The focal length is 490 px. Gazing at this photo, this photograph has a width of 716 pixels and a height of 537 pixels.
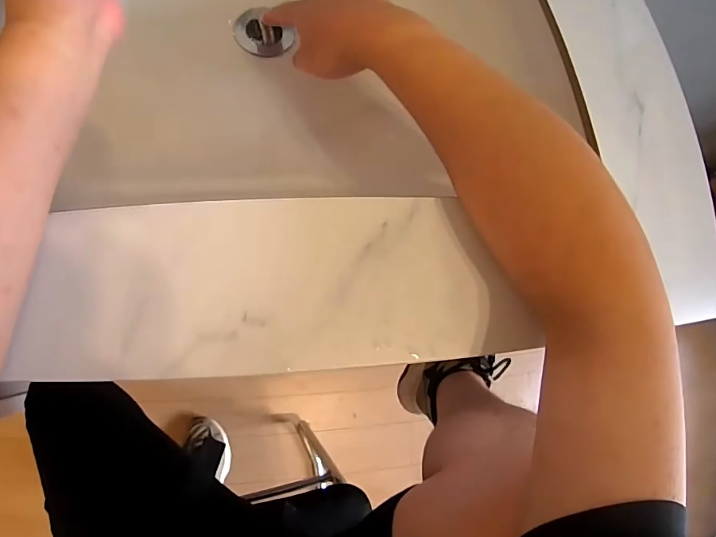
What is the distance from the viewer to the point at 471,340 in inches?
10.88

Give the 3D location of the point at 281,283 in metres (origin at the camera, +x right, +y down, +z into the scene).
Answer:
(-0.039, 0.008, 0.248)

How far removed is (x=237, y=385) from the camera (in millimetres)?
971

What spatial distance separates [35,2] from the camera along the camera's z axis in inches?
6.56

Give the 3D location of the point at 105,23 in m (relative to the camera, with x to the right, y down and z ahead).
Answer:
(-0.120, -0.131, 0.207)

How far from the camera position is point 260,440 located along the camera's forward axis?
0.961 metres

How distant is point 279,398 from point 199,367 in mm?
800

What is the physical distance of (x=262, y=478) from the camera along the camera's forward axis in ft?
3.115

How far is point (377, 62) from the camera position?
11.77 inches

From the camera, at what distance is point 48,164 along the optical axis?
0.189 metres

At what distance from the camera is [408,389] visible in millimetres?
703

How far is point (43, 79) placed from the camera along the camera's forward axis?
0.579 ft

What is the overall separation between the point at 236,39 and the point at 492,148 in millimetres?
278

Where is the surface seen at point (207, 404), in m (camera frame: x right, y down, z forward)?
(-0.301, 0.282, 0.943)
